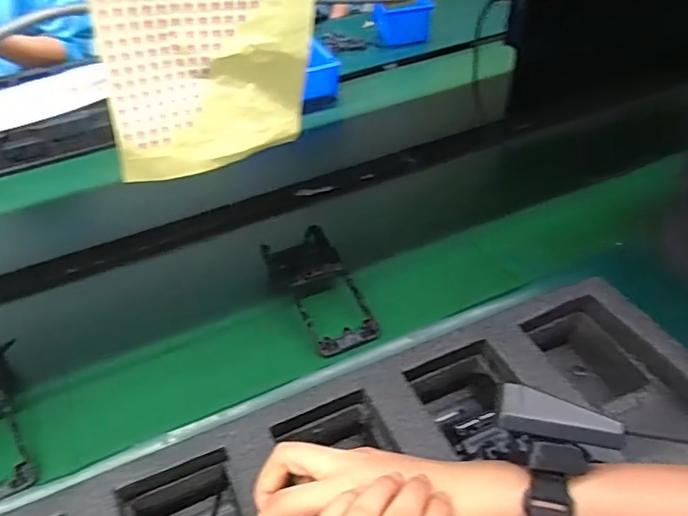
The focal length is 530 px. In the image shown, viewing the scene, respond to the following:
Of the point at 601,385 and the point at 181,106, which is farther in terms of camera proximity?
the point at 601,385

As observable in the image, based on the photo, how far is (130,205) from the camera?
103.5cm

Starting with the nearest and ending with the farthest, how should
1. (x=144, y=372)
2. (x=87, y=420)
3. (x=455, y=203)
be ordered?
(x=87, y=420) → (x=144, y=372) → (x=455, y=203)

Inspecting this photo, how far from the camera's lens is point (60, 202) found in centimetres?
100.0

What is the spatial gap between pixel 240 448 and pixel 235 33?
0.916 feet

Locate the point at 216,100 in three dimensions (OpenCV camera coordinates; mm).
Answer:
(-78, -96, 328)

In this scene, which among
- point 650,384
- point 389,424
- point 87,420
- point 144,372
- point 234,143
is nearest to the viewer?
point 234,143

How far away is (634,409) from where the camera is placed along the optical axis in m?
0.45

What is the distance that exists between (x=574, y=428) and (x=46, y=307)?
23.94 inches

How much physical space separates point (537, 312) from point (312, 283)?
9.69 inches

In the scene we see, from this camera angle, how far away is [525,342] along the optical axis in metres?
0.46

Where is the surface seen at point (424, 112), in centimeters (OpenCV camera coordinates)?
(13.1, -23.8, 90.6)

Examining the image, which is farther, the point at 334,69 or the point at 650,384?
the point at 334,69

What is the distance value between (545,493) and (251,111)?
293 mm

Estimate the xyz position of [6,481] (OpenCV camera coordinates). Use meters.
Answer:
(-0.303, 0.200, 0.454)

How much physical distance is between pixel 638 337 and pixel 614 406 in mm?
61

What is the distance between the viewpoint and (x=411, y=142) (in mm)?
933

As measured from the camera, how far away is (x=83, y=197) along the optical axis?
1.01 metres

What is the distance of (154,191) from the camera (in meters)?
1.03

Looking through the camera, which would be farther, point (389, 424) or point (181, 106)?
point (389, 424)

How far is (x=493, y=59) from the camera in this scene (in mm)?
842

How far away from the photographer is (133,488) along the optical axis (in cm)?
37.3

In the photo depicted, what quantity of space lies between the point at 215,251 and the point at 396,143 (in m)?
0.42
